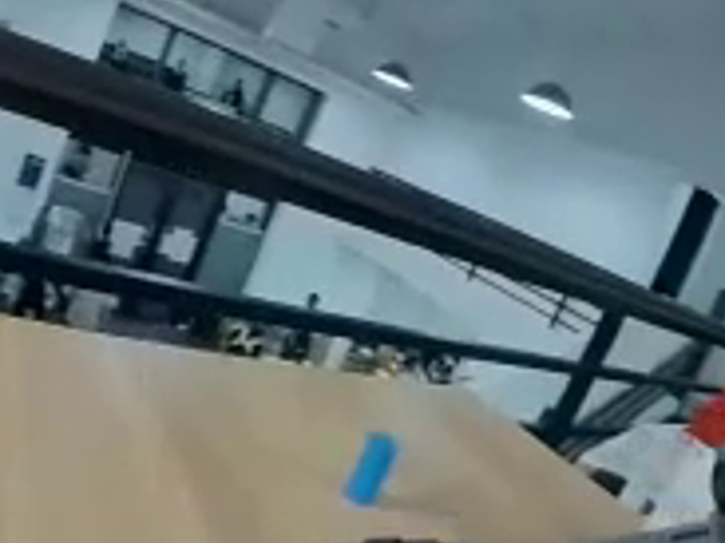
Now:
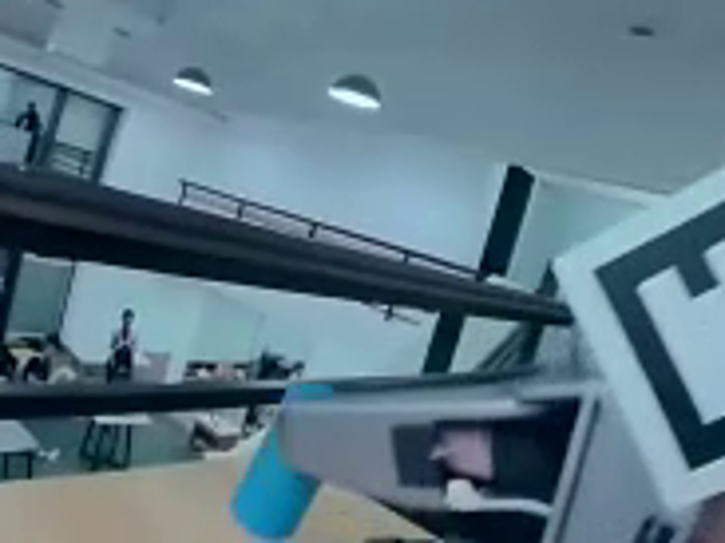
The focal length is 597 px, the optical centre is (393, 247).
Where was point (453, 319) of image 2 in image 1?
[617, 319]
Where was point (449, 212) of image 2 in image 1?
[629, 225]
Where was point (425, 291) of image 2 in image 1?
[596, 289]
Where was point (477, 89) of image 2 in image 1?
[669, 109]
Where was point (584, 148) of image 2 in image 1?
out of view
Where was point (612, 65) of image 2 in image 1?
out of view
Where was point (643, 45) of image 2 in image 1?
out of view
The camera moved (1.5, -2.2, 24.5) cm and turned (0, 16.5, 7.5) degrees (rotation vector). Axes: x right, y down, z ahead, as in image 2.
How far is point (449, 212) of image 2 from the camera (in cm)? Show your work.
In image 1: (629, 225)
Lens distortion: too large to triangulate
Estimated depth ~ 640.0 cm
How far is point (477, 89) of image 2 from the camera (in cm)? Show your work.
In image 1: (669, 109)
Lens distortion: too large to triangulate
Estimated depth ~ 592.4 cm
